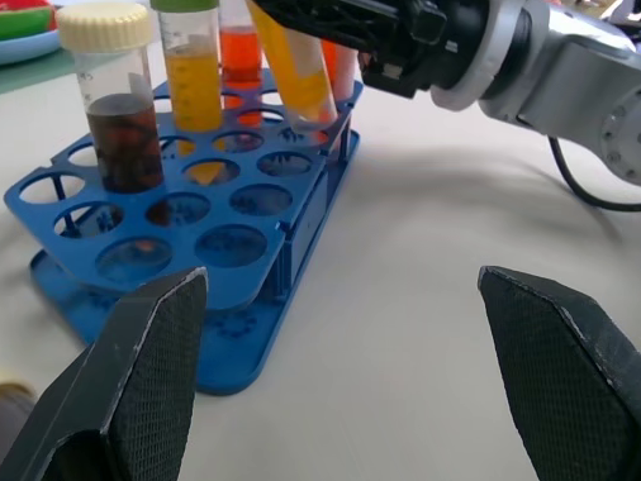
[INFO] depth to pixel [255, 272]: 181 mm
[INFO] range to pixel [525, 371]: 88 mm
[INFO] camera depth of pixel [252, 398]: 189 mm
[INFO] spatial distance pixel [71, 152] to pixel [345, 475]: 200 mm
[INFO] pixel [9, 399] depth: 156 mm
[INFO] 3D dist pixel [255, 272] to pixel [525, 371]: 111 mm
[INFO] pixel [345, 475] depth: 165 mm
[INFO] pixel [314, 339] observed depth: 214 mm
